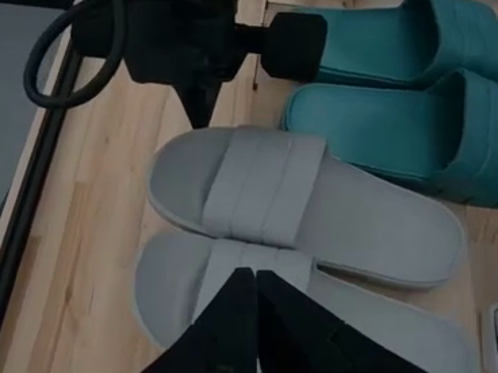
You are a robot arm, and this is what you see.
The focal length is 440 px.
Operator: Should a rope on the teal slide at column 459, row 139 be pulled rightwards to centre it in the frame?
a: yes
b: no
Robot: b
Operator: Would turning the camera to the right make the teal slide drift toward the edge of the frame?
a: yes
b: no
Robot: b
